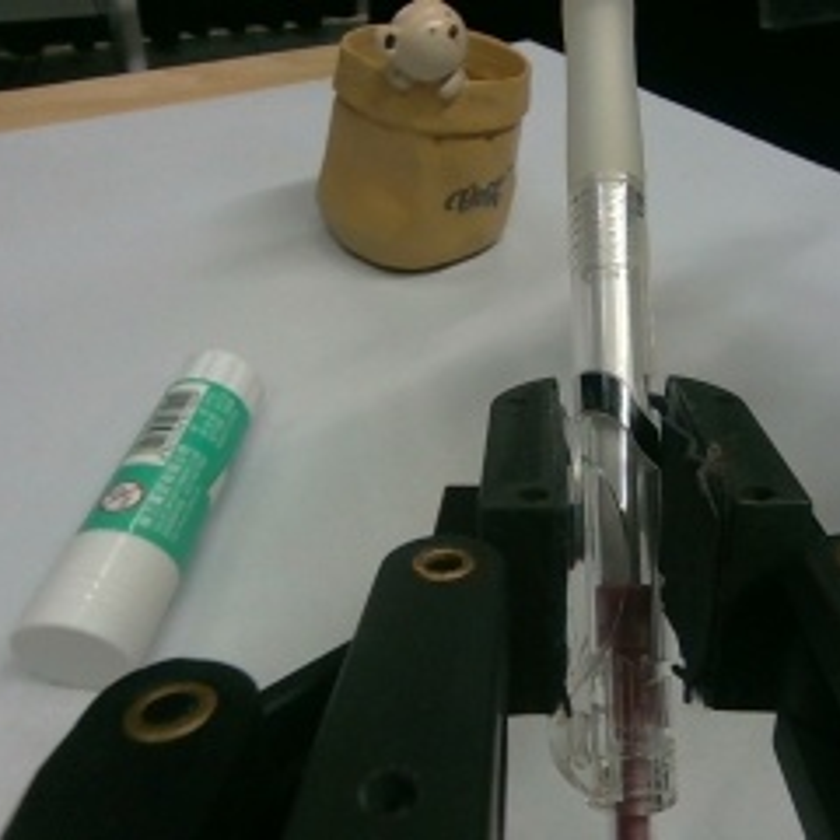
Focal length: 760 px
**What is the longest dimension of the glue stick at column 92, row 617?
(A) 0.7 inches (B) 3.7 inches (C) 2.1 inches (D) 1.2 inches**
B

